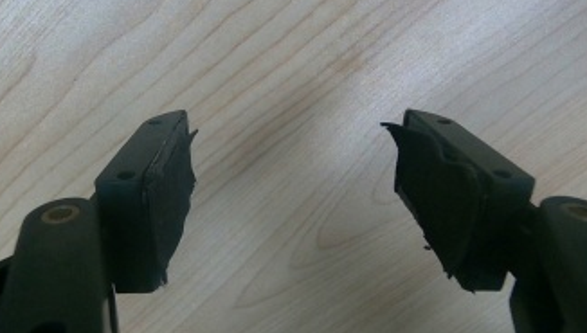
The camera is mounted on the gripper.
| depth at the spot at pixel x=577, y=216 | 7 cm |
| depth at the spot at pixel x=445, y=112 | 15 cm |
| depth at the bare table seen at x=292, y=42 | 14 cm |
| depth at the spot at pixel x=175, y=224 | 9 cm |
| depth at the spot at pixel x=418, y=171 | 10 cm |
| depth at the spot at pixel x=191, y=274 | 17 cm |
